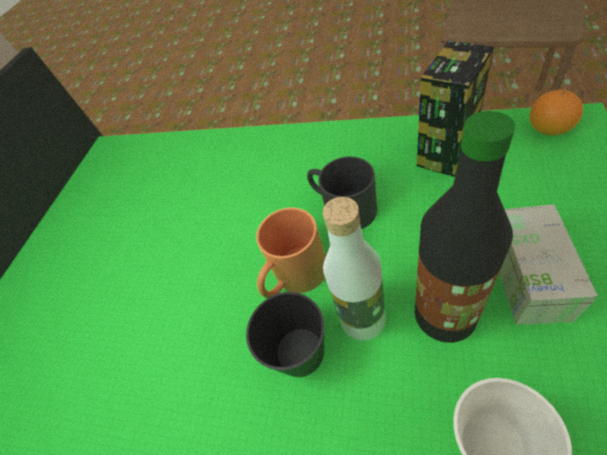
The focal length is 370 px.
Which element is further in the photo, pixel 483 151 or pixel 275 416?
pixel 275 416

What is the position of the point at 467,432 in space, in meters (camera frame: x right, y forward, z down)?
(0.174, 0.394, 0.217)

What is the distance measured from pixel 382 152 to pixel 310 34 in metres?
2.156

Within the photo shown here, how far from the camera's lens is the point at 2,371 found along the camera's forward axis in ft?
1.847

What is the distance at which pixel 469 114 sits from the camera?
1.733 feet

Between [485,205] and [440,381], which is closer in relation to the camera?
[485,205]

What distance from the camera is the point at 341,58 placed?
223.9 centimetres

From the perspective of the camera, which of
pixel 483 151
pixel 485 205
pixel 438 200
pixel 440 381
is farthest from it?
pixel 440 381

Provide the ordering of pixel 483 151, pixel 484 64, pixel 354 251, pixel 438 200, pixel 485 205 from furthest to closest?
pixel 484 64 → pixel 354 251 → pixel 438 200 → pixel 485 205 → pixel 483 151

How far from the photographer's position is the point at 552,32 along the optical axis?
1.219 m

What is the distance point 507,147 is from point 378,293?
206 millimetres

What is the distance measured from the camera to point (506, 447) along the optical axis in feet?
1.246

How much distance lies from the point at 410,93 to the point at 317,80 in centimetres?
55.2

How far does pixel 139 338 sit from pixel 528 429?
49.8 cm

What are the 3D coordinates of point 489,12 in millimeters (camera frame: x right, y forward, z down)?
(682, 1364, -787)

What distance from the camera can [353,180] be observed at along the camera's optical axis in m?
0.602

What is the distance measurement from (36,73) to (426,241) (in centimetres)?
82.6

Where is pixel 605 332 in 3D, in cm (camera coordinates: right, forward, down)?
(34.6, 42.6, 12.0)

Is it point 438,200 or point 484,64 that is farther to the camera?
point 484,64

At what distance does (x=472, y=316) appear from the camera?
39.6cm

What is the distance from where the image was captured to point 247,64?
242.3 cm

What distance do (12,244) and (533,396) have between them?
2.777 ft

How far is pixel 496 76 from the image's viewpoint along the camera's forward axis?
6.070ft
